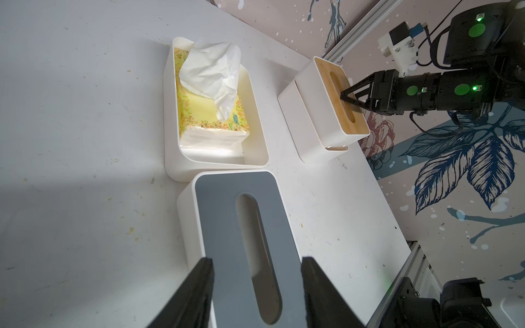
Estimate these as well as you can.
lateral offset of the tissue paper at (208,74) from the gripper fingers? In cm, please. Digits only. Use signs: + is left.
6.7
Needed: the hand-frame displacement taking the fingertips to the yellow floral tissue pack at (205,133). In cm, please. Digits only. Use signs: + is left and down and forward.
6.9, -1.0, 16.2
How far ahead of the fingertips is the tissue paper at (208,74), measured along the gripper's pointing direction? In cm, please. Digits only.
20.7
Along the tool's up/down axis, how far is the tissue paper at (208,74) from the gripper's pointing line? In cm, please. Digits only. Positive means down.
-7.3
